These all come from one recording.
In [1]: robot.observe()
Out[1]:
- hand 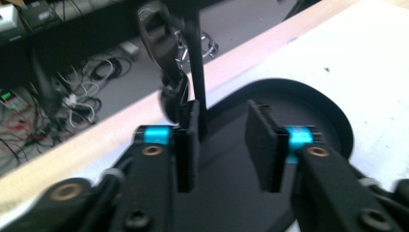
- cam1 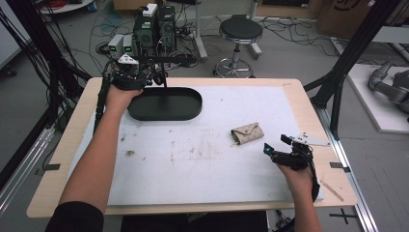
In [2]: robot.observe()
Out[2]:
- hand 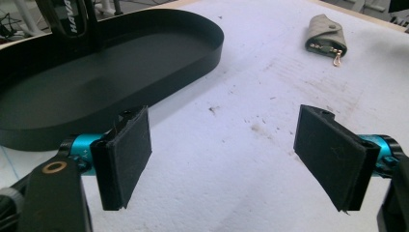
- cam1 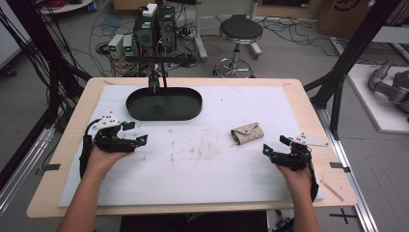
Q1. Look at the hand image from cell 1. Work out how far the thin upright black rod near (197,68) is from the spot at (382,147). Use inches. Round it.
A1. 10 in

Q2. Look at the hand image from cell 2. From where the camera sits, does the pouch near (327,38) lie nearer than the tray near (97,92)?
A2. no

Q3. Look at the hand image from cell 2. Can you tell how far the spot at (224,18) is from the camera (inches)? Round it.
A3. 16 in

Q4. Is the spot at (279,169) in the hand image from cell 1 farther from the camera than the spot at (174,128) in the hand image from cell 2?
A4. no

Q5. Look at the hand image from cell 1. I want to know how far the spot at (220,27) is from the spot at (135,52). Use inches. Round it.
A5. 26 in

